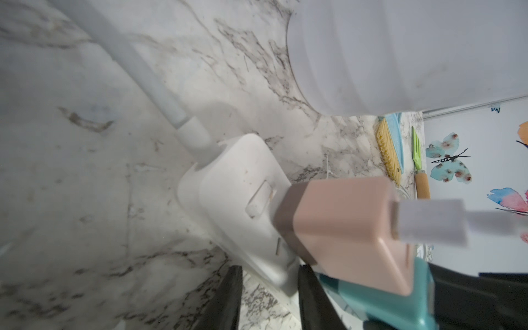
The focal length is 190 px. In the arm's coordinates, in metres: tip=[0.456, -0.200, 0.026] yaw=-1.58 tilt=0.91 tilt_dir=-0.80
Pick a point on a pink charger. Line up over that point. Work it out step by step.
Pink charger: pixel (343, 230)
Going straight down, the gripper lands at: (266, 272)
Offset right in the image ≈ -0.006 m (measured parallel to the ground, though from here the point appears right of the landing spot)
Offset up in the image ≈ 0.027 m
Image right, in the arm's axes = (cos(yaw), sin(yaw)) = (cos(-1.58), sin(-1.58)) = (-0.009, -1.000)
Image up, in the arm's axes = (-sin(yaw), cos(yaw)) = (1.000, -0.009)
Move = offset right × image right + offset up × image up = -0.006 × (-0.009, -1.000) + 0.027 × (1.000, -0.009) = (0.027, 0.006) m
Goal = tip + move = (0.456, -0.200) + (0.027, 0.006) = (0.483, -0.194) m
Distance to move = √(0.027² + 0.006²) = 0.028 m
Lined up before the move (within 0.02 m)? 0.028 ≥ 0.02, so no
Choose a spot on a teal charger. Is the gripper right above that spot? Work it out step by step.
Teal charger: pixel (385, 303)
Going straight down, the gripper lands at: (266, 272)
Offset right in the image ≈ 0.025 m
Offset up in the image ≈ -0.006 m
Image right, in the arm's axes = (cos(yaw), sin(yaw)) = (cos(-1.58), sin(-1.58)) = (-0.009, -1.000)
Image up, in the arm's axes = (-sin(yaw), cos(yaw)) = (1.000, -0.009)
Move = offset right × image right + offset up × image up = 0.025 × (-0.009, -1.000) + (-0.006) × (1.000, -0.009) = (-0.006, -0.025) m
Goal = tip + move = (0.456, -0.200) + (-0.006, -0.025) = (0.450, -0.225) m
Distance to move = √((-0.006)² + (-0.025)²) = 0.026 m
Lined up (within 0.02 m)? 0.026 ≥ 0.02, so no
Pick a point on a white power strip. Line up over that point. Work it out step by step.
White power strip: pixel (245, 186)
Going straight down, the gripper lands at: (266, 272)
Offset right in the image ≈ -0.024 m
Offset up in the image ≈ 0.041 m
Image right, in the arm's axes = (cos(yaw), sin(yaw)) = (cos(-1.58), sin(-1.58)) = (-0.009, -1.000)
Image up, in the arm's axes = (-sin(yaw), cos(yaw)) = (1.000, -0.009)
Move = offset right × image right + offset up × image up = -0.024 × (-0.009, -1.000) + 0.041 × (1.000, -0.009) = (0.041, 0.024) m
Goal = tip + move = (0.456, -0.200) + (0.041, 0.024) = (0.497, -0.176) m
Distance to move = √(0.041² + 0.024²) = 0.048 m
Lined up before the move (within 0.02 m)? 0.048 ≥ 0.02, so no
